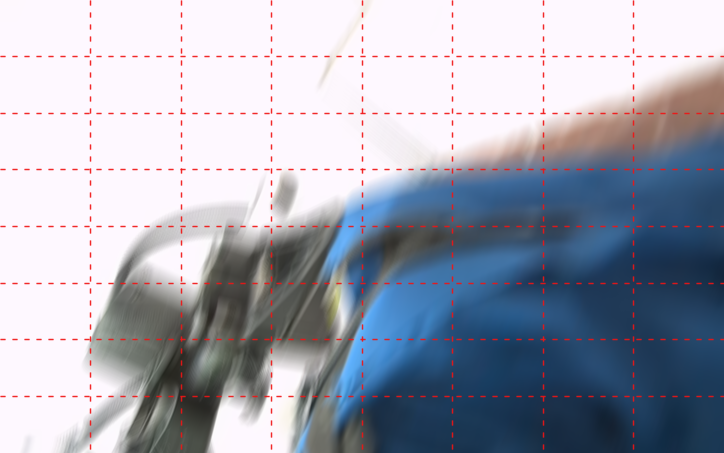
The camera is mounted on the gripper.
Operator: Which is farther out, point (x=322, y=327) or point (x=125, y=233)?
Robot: I'd go with point (x=125, y=233).
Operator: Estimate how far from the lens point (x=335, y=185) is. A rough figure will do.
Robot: Maybe 31 inches.
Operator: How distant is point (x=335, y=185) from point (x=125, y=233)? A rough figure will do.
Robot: ~19 inches
